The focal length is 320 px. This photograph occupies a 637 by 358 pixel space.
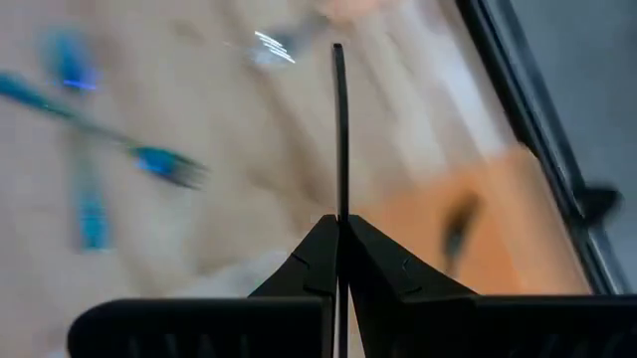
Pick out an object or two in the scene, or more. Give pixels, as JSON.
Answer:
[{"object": "thin dark fork", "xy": [339, 129]}]

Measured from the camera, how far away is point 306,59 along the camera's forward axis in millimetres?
303

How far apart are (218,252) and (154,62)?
0.17 meters

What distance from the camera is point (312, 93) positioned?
0.30m

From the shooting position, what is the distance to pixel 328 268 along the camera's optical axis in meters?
0.07

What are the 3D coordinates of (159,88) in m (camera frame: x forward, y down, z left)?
(0.270, -0.074, 0.131)

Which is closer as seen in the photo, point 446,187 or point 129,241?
point 129,241

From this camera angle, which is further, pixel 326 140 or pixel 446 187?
pixel 446 187

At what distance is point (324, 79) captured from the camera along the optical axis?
0.31m

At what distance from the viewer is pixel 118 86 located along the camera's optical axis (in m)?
0.26

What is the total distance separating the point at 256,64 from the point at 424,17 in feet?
0.61

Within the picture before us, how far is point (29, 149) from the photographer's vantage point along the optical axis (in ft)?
0.80

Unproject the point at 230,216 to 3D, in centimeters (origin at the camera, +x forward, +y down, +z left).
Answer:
(27.8, 3.4, 7.4)

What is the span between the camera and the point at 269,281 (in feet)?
0.21

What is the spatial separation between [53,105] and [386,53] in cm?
29.3

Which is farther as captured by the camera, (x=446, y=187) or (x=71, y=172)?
(x=446, y=187)

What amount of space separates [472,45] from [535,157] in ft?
0.46

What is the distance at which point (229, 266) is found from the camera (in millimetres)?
275
